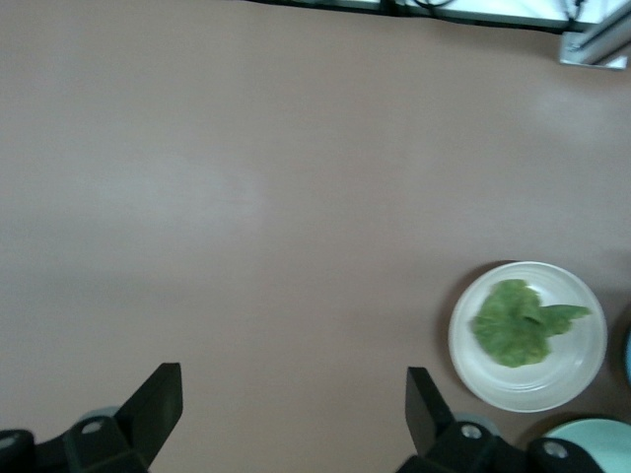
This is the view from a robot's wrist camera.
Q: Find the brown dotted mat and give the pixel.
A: There isn't a brown dotted mat in this view.
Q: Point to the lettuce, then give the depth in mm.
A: (515, 320), 501 millimetres
